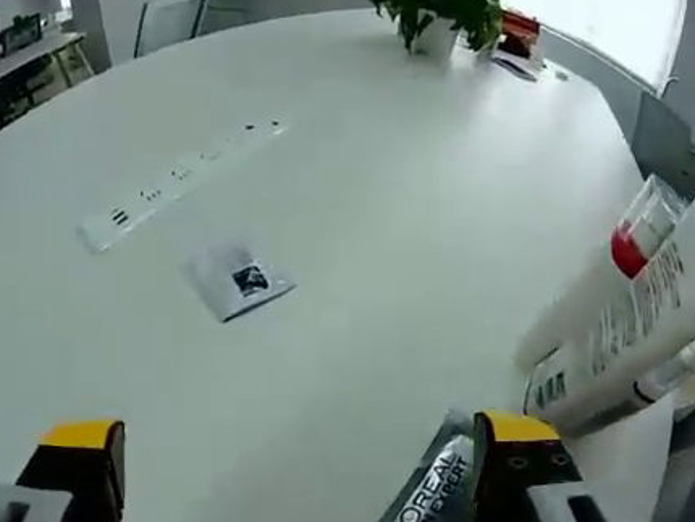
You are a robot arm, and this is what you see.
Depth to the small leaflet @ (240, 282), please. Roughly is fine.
I'd estimate 253 mm.
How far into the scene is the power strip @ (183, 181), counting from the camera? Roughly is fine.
It's roughly 324 mm from the lens.
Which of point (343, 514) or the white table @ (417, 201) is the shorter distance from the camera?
Point (343, 514) is closest.
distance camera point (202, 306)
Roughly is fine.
About 236 mm from the camera.
